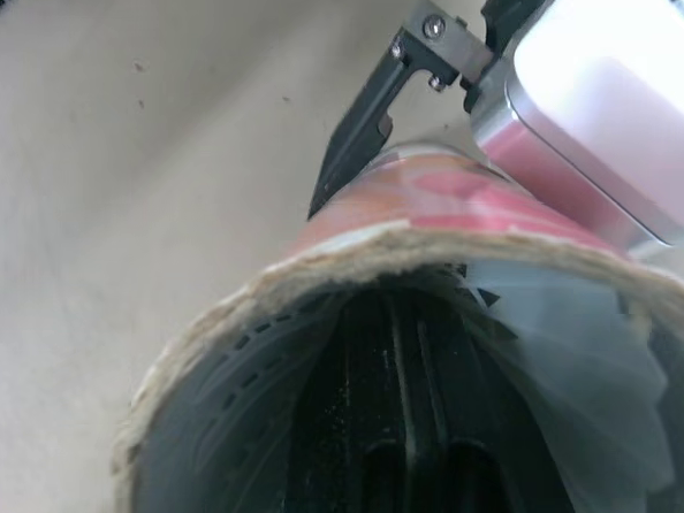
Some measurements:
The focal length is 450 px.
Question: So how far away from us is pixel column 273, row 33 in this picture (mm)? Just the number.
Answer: 179

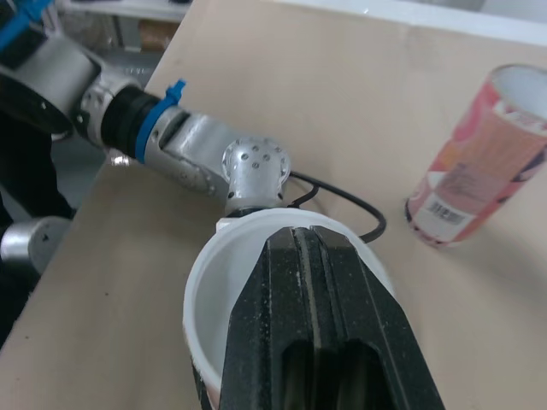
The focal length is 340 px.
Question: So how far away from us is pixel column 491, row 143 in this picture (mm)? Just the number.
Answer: 227

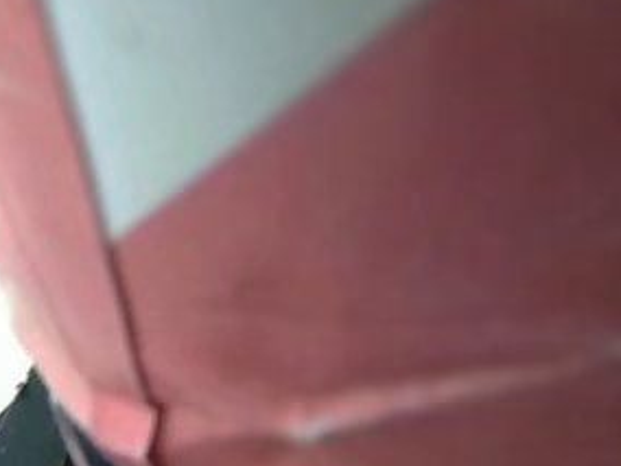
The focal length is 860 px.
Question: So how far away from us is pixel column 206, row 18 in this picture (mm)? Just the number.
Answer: 45

